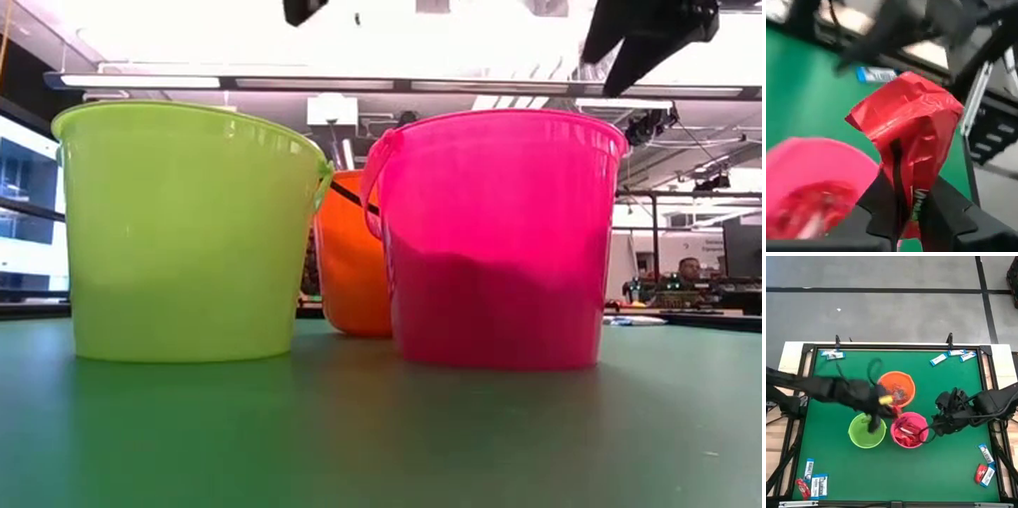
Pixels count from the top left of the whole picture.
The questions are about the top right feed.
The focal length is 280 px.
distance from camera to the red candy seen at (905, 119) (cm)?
Roughly 7.6 cm
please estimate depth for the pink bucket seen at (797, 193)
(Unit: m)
Roughly 0.308 m
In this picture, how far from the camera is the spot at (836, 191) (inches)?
Roughly 12.4 in
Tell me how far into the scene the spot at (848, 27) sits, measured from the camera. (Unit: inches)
Roughly 23.9 in
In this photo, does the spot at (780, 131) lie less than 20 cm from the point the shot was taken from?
No
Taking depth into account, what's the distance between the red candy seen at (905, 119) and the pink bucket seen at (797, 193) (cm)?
Roughly 26.8 cm
